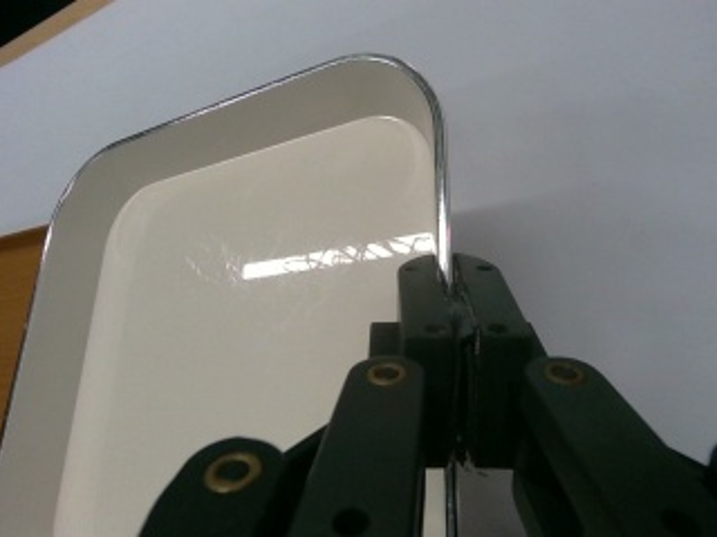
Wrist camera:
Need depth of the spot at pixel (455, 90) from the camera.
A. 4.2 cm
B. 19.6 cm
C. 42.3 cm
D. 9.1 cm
B
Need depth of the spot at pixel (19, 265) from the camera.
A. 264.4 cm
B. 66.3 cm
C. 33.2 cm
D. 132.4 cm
C
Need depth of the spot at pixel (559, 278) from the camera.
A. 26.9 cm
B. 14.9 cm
B
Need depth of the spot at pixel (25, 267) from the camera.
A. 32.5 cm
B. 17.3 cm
A
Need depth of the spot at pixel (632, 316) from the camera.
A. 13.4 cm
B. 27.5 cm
A
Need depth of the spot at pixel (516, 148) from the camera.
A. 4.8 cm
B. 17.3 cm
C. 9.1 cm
B
